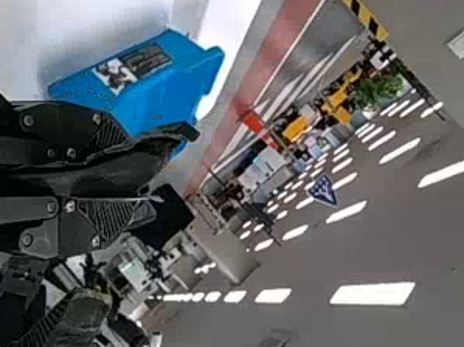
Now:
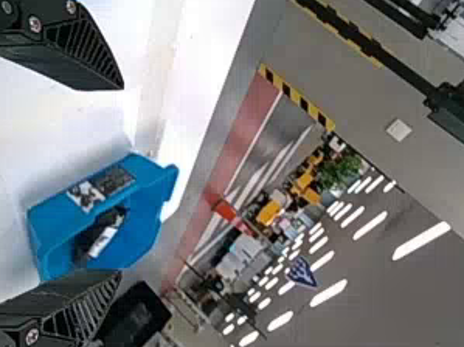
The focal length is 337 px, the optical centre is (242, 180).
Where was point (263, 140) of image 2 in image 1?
[299, 49]
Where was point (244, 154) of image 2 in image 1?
[278, 63]
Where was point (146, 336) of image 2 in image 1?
[170, 233]
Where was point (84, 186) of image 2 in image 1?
[113, 64]
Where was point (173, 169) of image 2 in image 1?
[217, 52]
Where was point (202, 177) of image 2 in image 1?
[233, 84]
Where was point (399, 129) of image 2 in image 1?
[463, 43]
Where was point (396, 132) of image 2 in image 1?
[458, 47]
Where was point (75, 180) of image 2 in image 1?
[102, 56]
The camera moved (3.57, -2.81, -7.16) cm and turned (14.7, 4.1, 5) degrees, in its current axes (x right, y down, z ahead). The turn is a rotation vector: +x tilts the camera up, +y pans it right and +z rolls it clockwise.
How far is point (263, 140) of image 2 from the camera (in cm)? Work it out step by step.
In image 1: (299, 49)
Lens distortion: small
With the camera's turn undone = (299, 49) rotated by (-14.7, -4.1, -5) degrees = (264, 139)
Disparity in x = 264 − 263 = 1 px, too small to triangulate
Estimated depth ≈ 469.9 cm
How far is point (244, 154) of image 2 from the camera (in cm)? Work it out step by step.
In image 1: (278, 63)
Lens distortion: small
With the camera's turn undone = (278, 63) rotated by (-14.7, -4.1, -5) degrees = (246, 153)
Disparity in x = 246 − 244 = 2 px, too small to triangulate
Estimated depth ≈ 437.2 cm
